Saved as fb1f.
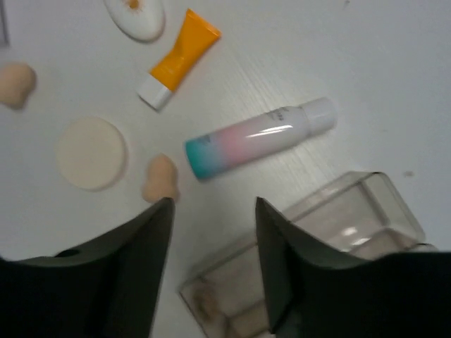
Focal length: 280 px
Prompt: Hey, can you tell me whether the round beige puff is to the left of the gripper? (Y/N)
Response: Y.

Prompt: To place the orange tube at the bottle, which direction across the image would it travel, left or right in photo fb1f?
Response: Right.

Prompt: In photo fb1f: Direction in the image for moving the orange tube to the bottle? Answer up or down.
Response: Down.

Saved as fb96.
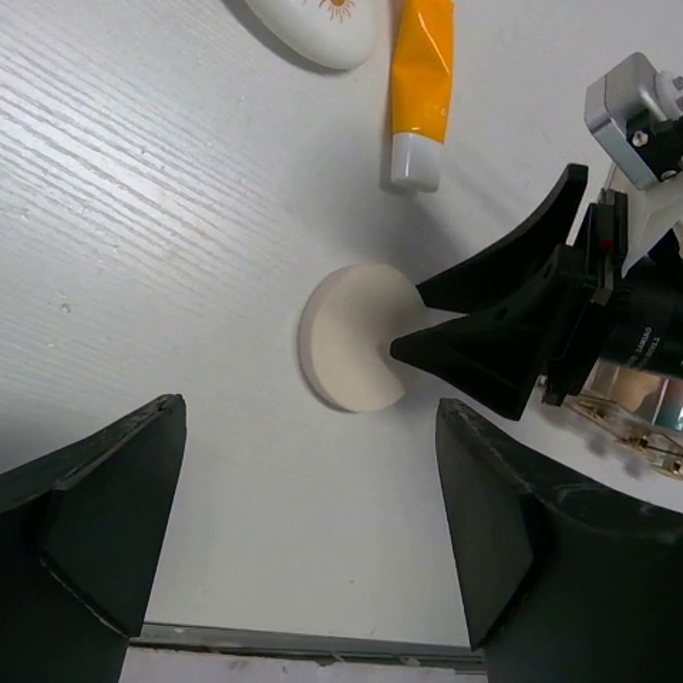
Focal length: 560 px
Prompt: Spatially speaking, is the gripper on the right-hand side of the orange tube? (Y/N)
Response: N.

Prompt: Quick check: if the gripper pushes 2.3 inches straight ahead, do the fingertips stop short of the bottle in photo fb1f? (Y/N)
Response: Y.

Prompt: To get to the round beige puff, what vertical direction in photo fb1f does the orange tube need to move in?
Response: Down.

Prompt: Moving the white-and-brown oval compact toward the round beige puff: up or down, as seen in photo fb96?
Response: Down.

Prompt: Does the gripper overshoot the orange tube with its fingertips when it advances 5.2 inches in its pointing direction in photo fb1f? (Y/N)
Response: N.

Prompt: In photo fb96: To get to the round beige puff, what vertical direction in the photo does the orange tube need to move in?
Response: Down.

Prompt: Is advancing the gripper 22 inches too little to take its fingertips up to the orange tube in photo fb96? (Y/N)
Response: N.

